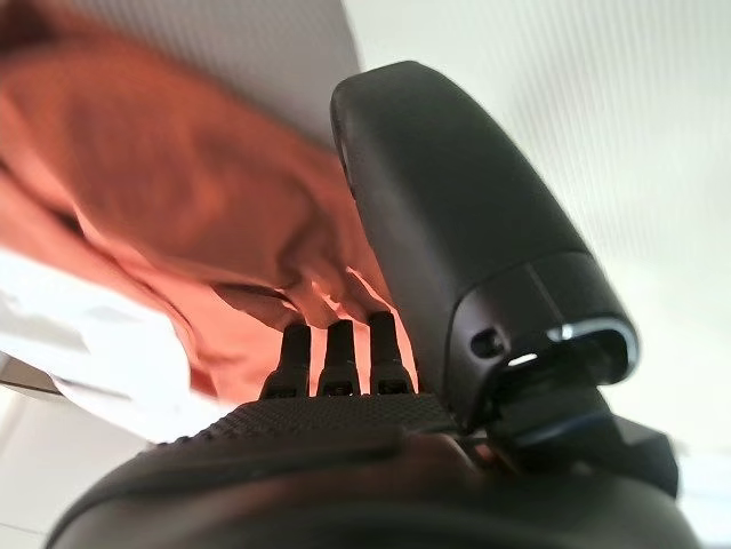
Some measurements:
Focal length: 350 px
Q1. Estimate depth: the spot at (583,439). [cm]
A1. 4.4 cm.

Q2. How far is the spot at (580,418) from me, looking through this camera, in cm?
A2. 4.4 cm.

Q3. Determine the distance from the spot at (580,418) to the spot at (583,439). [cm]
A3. 0.3 cm.

